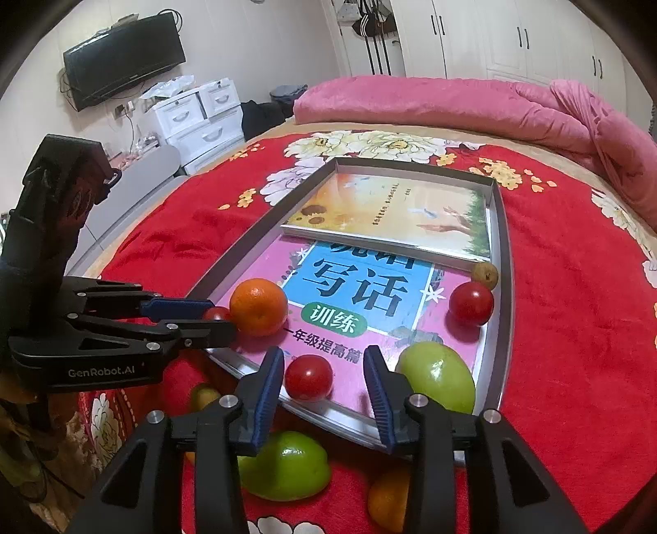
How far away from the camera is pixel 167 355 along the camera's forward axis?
0.103 meters

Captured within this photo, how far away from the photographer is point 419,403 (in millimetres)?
72

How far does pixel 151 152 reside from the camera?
0.877 metres

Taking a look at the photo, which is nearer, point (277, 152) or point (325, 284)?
point (325, 284)

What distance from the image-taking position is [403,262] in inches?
8.14

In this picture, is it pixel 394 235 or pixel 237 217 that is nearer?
pixel 394 235

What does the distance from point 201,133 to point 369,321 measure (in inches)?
58.68

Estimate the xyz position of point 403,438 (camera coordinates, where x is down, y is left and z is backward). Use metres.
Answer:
(0.045, -0.023, -0.062)

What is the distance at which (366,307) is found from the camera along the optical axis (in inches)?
7.22

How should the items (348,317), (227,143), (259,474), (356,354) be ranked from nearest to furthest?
(259,474), (356,354), (348,317), (227,143)

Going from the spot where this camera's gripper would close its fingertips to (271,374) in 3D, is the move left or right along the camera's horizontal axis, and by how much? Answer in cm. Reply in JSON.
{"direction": "left", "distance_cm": 2.3}

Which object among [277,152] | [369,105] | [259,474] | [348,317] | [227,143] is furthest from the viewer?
[227,143]

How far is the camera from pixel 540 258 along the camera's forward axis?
0.173 meters

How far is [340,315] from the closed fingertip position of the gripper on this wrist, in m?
0.056

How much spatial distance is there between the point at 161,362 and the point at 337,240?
7.16 inches

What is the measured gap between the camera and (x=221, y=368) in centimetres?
17.3

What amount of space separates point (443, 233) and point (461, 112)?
49.7 cm

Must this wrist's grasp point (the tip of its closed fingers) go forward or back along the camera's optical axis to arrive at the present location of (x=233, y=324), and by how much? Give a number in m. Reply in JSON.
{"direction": "forward", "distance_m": 0.029}

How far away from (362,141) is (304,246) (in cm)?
30.4

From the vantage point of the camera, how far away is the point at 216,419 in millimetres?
65

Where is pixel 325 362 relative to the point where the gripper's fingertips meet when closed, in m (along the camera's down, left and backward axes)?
(0.006, 0.001, -0.011)

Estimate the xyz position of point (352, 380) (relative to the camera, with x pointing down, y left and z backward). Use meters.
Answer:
(0.058, -0.016, -0.148)

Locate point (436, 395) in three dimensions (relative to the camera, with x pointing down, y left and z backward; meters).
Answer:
(0.050, -0.051, -0.101)

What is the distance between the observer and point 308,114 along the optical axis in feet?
2.181

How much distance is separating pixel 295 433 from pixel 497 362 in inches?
4.79

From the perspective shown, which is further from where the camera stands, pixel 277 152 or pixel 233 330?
pixel 277 152

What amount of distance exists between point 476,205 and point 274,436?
0.942 ft
